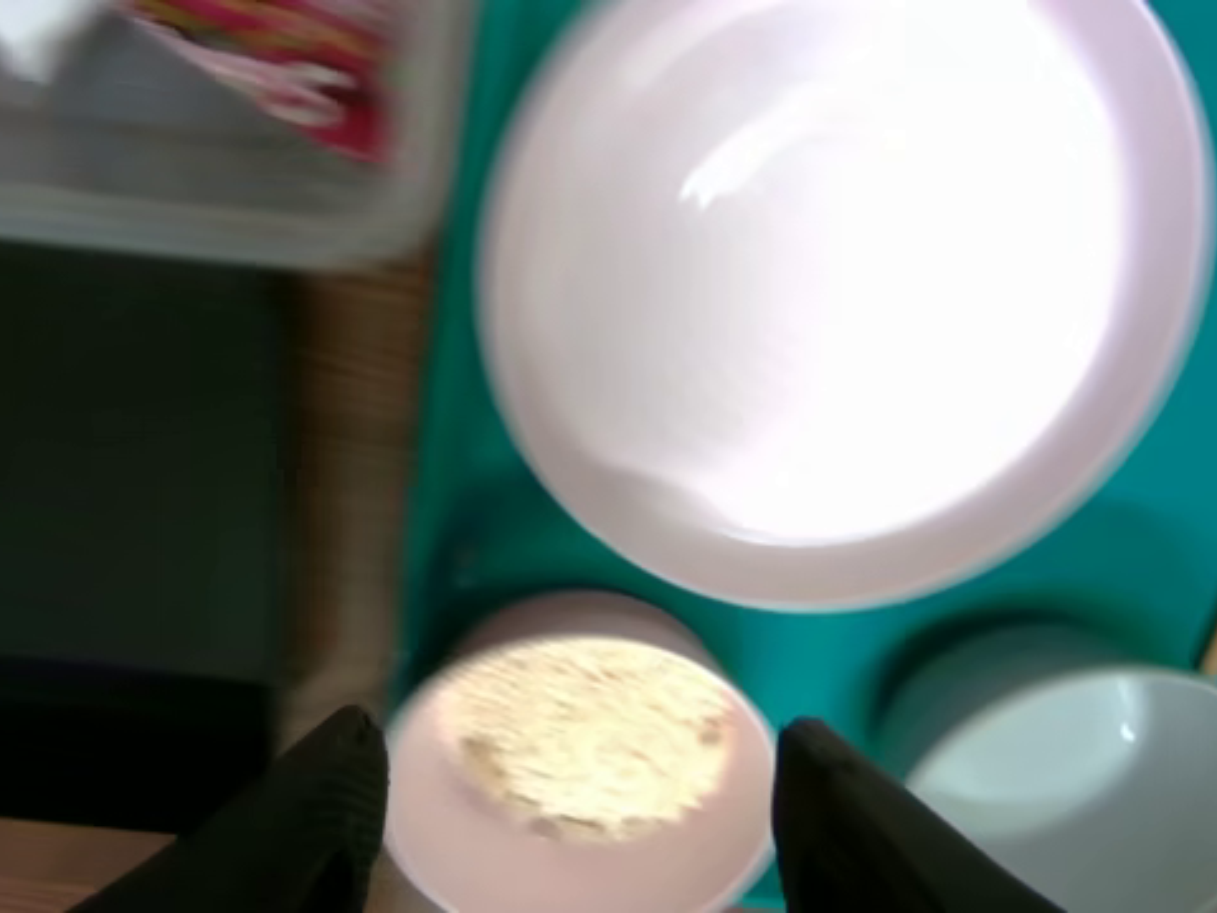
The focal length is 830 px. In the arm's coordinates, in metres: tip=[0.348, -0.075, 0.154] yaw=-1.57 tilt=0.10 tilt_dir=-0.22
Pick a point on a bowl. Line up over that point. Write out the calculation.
Bowl: at (848, 237)
Going straight down, the gripper lands at: (568, 394)
Offset right in the picture: about 0.077 m
Offset up in the picture: about 0.043 m
Picture right, in the arm's axes = (cos(yaw), sin(yaw)) = (cos(-1.57), sin(-1.57)) = (0.001, -1.000)
Picture up, in the arm's axes = (-sin(yaw), cos(yaw)) = (1.000, 0.001)
Move = offset right * picture right + offset up * picture up = 0.077 * (0.001, -1.000) + 0.043 * (1.000, 0.001) = (0.043, -0.077) m
Goal = tip + move = (0.348, -0.075) + (0.043, -0.077) = (0.391, -0.152) m
Length of the move = sqrt(0.043^2 + (-0.077)^2) = 0.088 m
Lined up before moving (within 0.02 m)? 0.088 >= 0.02, so no
